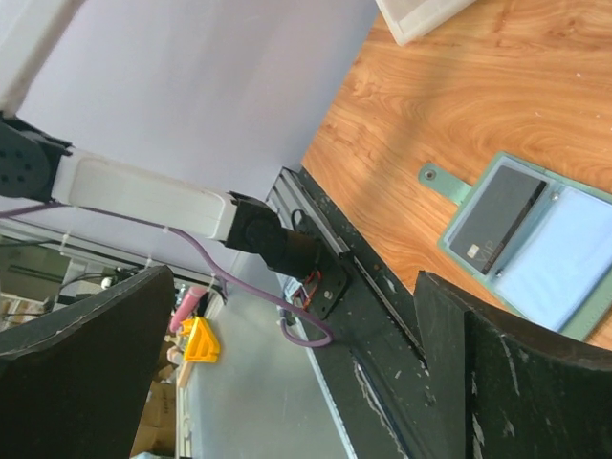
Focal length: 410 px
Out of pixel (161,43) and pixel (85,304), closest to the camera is pixel (85,304).
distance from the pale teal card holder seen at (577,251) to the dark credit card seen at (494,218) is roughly 7.5cm
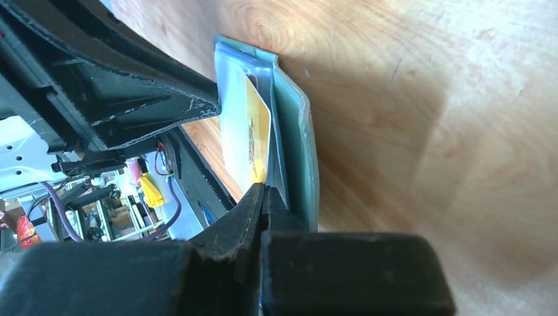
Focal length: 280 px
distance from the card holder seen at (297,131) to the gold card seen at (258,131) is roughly 2.8cm
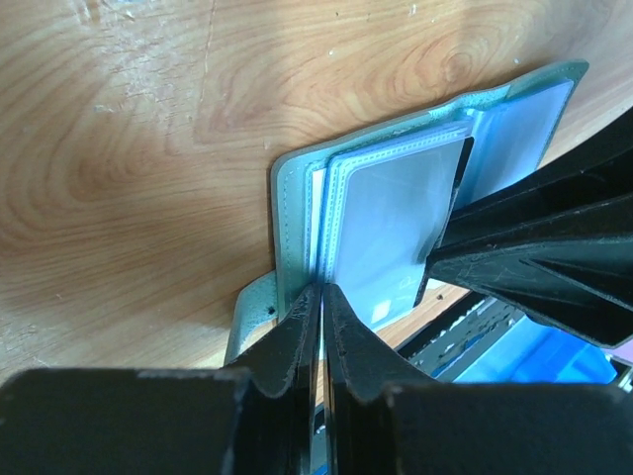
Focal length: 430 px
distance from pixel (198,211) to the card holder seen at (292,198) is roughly 2.6cm
